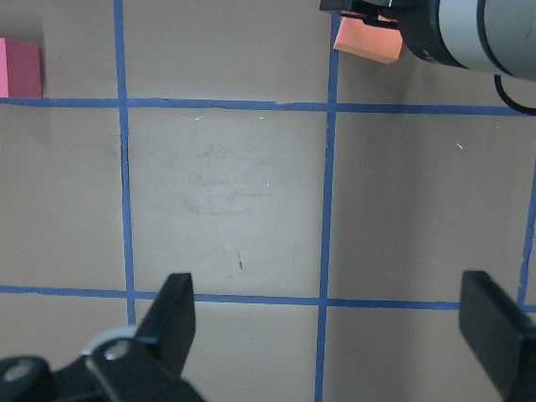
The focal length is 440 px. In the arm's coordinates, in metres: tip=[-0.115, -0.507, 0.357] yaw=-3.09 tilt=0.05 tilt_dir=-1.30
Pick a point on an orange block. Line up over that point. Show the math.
Orange block: at (378, 44)
Where the gripper would land: (314, 156)
Gap right in the picture ≈ 0.061 m
Gap up in the picture ≈ 0.117 m
Picture right, in the arm's axes = (cos(yaw), sin(yaw)) = (cos(-3.09), sin(-3.09)) = (-0.999, -0.052)
Picture up, in the arm's axes = (-sin(yaw), cos(yaw)) = (0.052, -0.999)
Move = gap right × picture right + gap up × picture up = 0.061 × (-0.999, -0.052) + 0.117 × (0.052, -0.999) = (-0.055, -0.120) m
Target = tip + move = (-0.115, -0.507) + (-0.055, -0.120) = (-0.170, -0.627) m
Distance to move = √((-0.055)² + (-0.120)²) = 0.132 m
Lined up before moving (within 0.02 m)? 0.132 ≥ 0.02, so no
